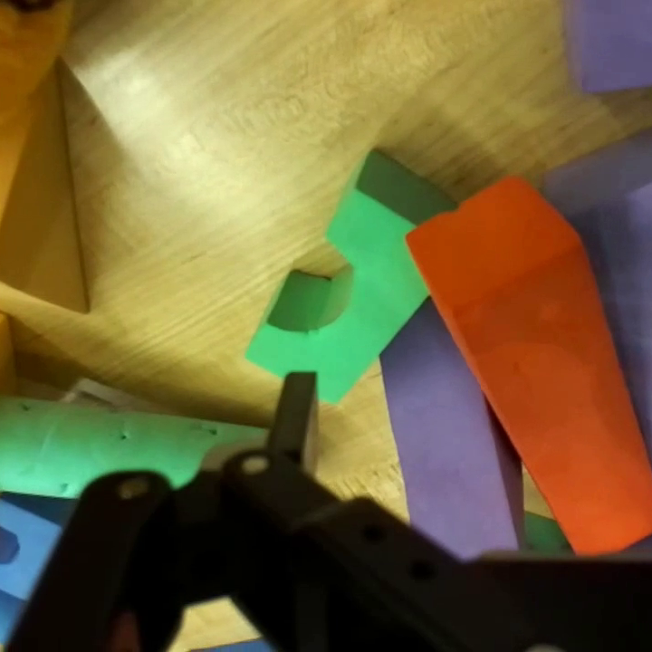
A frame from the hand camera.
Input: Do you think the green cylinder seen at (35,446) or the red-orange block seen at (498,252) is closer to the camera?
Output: the red-orange block
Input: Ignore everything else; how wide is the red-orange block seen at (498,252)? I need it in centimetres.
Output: 3.6 centimetres
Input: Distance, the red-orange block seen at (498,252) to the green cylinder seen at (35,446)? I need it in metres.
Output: 0.195 metres
